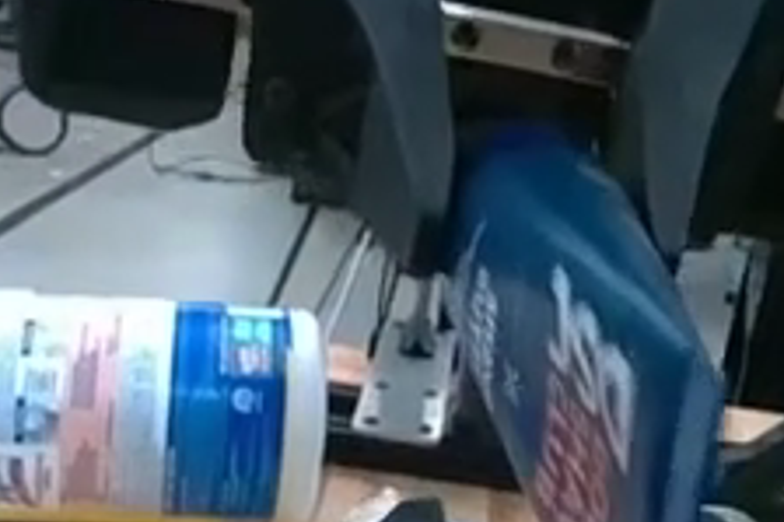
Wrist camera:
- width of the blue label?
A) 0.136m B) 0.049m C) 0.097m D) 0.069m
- B
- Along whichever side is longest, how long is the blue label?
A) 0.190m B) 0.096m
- B
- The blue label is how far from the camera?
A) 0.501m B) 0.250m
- A
